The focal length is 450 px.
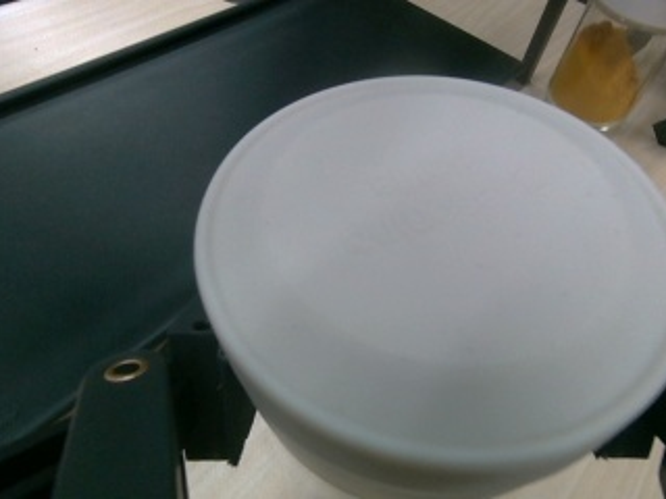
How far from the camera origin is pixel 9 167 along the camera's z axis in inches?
11.00

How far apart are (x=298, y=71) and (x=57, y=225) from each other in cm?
20.9

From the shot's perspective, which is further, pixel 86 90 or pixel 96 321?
pixel 86 90

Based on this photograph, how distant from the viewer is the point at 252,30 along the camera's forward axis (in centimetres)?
39.0

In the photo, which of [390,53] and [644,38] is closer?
[644,38]

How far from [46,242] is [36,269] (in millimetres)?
18

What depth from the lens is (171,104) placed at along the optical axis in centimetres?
32.5

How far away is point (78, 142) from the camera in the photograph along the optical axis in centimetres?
29.6

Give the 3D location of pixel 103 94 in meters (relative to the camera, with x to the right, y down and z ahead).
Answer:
(-0.161, -0.109, 0.325)

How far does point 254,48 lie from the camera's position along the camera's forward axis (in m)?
0.375

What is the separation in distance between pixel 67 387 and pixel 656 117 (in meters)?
0.464

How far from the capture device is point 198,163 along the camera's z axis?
11.58 inches

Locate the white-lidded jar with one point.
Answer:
(444, 271)

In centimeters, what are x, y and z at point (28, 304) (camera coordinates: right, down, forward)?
(-14.8, 2.7, 22.7)

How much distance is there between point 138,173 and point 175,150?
0.029m

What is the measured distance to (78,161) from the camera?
286 millimetres

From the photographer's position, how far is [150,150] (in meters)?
0.297
